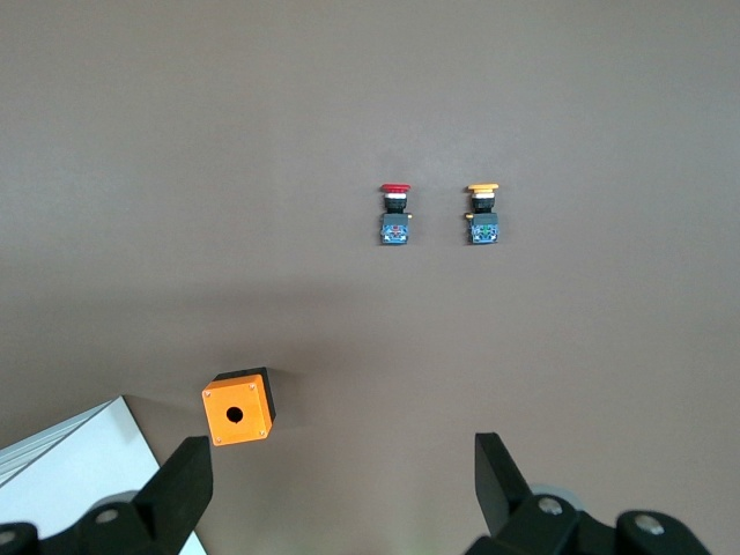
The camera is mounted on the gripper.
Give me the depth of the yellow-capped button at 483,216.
578 mm

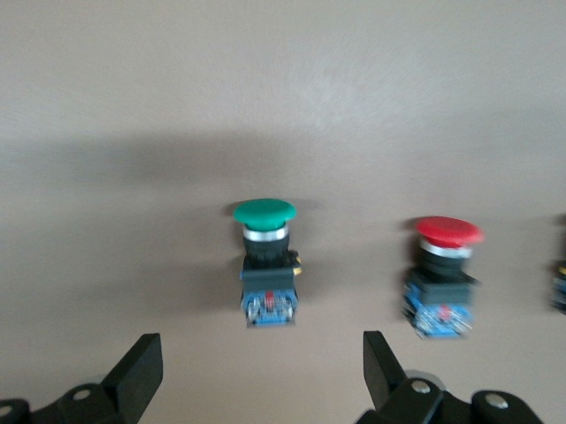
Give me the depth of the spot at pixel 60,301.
235 mm

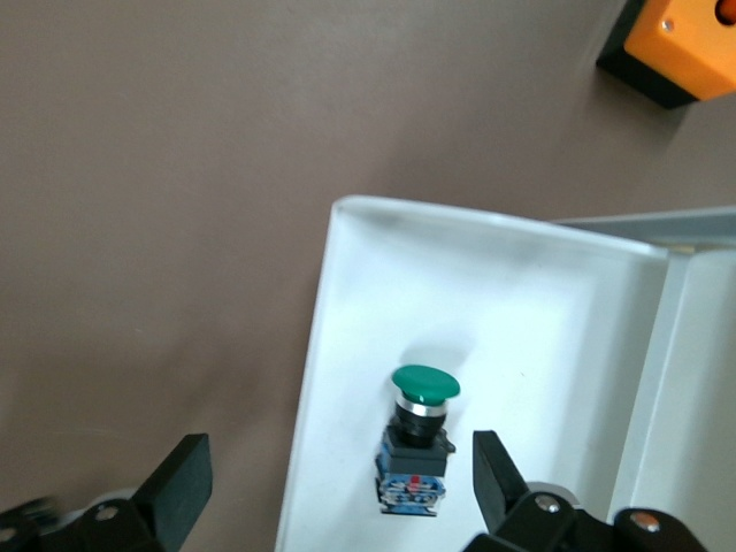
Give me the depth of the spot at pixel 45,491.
332 mm

